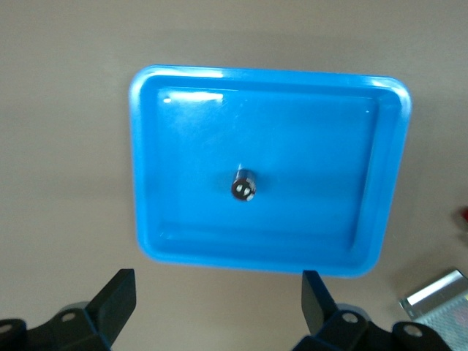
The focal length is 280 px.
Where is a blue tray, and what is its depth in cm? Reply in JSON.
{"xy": [319, 137], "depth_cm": 37.0}
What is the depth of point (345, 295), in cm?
43.5
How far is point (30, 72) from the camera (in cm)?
36.4
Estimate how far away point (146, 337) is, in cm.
47.6
